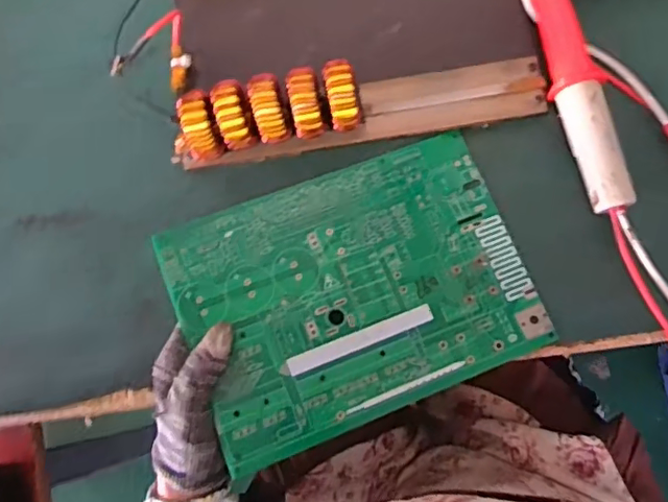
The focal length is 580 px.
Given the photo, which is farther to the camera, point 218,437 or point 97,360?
point 97,360

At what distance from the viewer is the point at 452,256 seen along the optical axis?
44.5 cm

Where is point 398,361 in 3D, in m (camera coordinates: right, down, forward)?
(0.046, 0.080, 0.420)

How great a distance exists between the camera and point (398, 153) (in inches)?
18.37

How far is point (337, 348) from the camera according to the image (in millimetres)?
421

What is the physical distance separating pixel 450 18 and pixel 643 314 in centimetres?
28.1

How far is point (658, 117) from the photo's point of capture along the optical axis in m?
0.45

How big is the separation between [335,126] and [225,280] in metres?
0.14

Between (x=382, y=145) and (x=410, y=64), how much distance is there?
0.07m

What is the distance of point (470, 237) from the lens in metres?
0.45

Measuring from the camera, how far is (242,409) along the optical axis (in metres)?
0.40

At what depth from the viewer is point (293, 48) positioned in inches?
19.41

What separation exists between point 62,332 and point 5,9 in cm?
31.0

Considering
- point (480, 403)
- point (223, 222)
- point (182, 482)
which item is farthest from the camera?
point (480, 403)

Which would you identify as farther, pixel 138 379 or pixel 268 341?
pixel 138 379

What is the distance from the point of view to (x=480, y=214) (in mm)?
457

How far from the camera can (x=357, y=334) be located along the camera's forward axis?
0.43m

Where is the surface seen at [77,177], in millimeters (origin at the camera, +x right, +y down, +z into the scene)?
(-221, -63, 506)

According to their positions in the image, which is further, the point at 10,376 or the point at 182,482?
the point at 10,376

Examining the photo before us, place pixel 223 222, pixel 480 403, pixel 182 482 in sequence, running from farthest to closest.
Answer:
pixel 480 403 > pixel 223 222 > pixel 182 482

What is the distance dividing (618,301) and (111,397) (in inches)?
15.69

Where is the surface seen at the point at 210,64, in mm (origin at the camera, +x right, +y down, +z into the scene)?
(-106, -160, 500)

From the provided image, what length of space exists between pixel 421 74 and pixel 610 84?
148 millimetres
